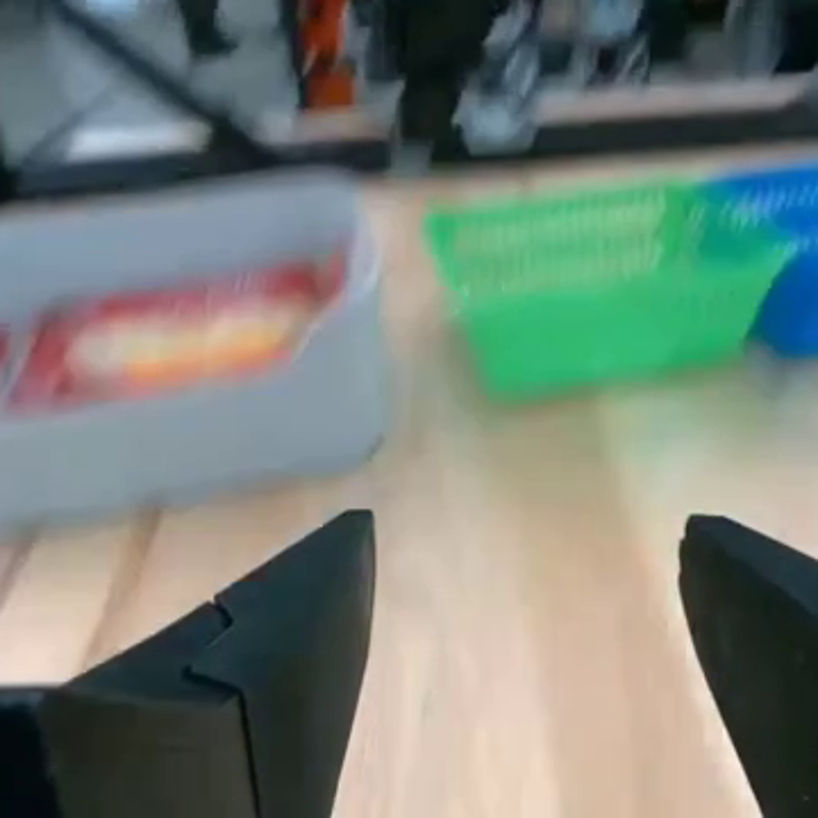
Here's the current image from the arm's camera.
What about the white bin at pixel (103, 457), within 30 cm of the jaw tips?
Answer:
Yes.
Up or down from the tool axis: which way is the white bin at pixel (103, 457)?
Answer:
Down.
